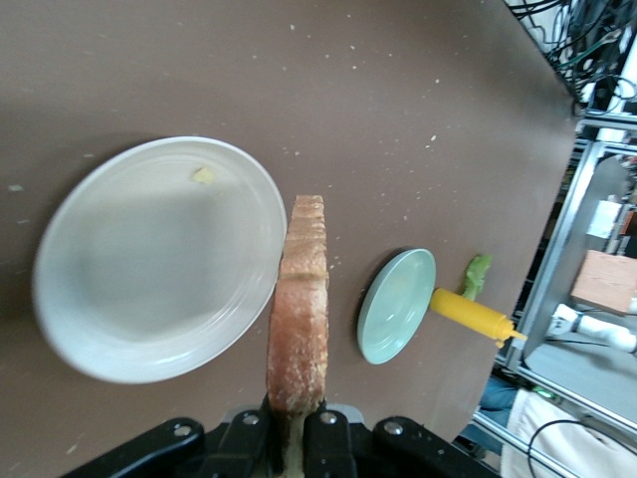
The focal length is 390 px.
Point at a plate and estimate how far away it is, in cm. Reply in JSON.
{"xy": [149, 260], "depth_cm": 28.9}
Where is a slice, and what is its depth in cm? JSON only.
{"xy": [299, 309], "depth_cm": 11.4}
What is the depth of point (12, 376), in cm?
25.7
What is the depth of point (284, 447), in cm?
11.6
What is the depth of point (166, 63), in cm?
26.3
